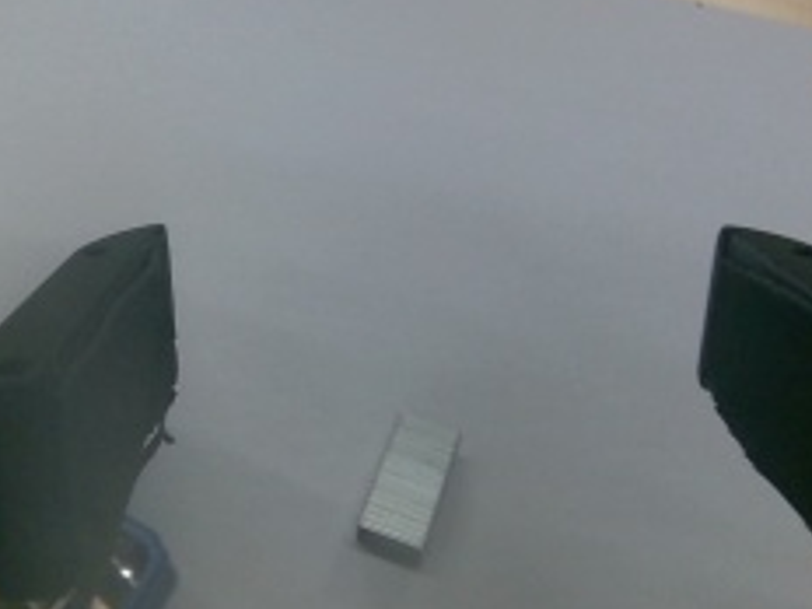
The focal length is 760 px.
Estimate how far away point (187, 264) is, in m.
0.180
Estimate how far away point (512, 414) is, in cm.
15.6
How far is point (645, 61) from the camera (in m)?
0.235
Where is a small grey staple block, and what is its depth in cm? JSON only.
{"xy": [411, 484], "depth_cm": 14.2}
